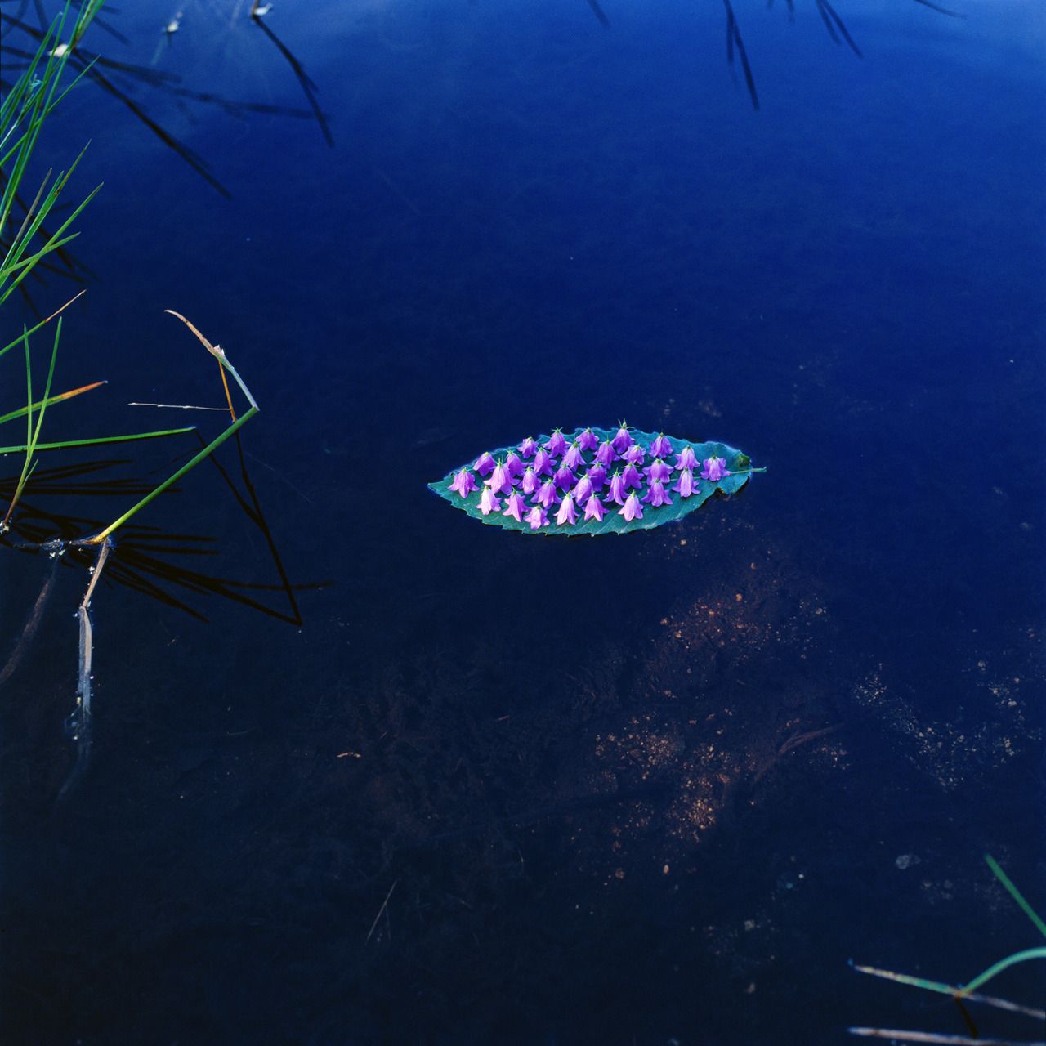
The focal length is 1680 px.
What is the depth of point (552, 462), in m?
0.885
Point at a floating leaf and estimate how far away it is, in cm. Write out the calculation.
Pixel: (567, 482)
Edge pixels: (435, 492), (762, 470)
Size in the image = √((762 - 435)² + (492 - 470)²) = 328 px
Physical size ≈ 16.9 cm
Distance = focal length × physical size / size in the image = 1680 × 16.9 / 328 = 86.6 cm
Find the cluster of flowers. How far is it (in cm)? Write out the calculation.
Pixel: (583, 489)
Edge pixels: (450, 486), (728, 470)
Size in the image = √((728 - 450)² + (486 - 470)²) = 278 px
Physical size ≈ 14.5 cm
Distance = focal length × physical size / size in the image = 1680 × 14.5 / 278 = 87.6 cm
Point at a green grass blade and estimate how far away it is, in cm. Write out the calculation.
Pixel: (172, 477)
Edge pixels: (85, 544), (257, 408)
Size in the image = √((257 - 85)² + (544 - 408)²) = 219 px
Physical size ≈ 11.3 cm
Distance = focal length × physical size / size in the image = 1680 × 11.3 / 219 = 86.7 cm
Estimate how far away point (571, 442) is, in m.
0.897
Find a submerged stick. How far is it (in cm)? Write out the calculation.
Pixel: (84, 679)
Edge pixels: (63, 798), (103, 543)
Size in the image = √((103 - 63)² + (798 - 543)²) = 258 px
Physical size ≈ 12.1 cm
Distance = focal length × physical size / size in the image = 1680 × 12.1 / 258 = 78.8 cm
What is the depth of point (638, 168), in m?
1.071
